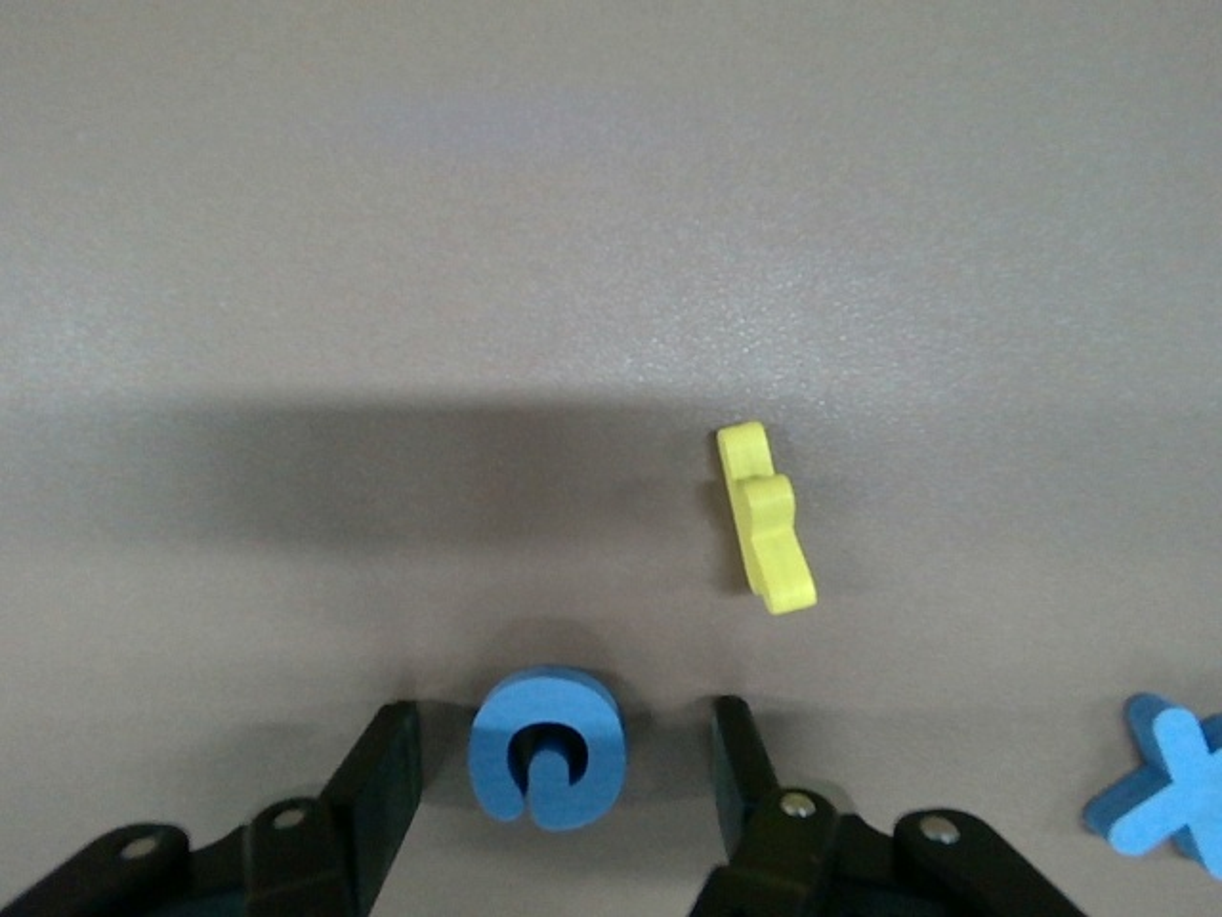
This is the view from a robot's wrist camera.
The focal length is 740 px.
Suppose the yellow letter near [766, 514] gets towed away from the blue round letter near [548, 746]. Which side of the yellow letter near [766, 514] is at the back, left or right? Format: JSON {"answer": "left"}
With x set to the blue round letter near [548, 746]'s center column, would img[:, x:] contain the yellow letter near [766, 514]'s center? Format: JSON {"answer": "yes"}
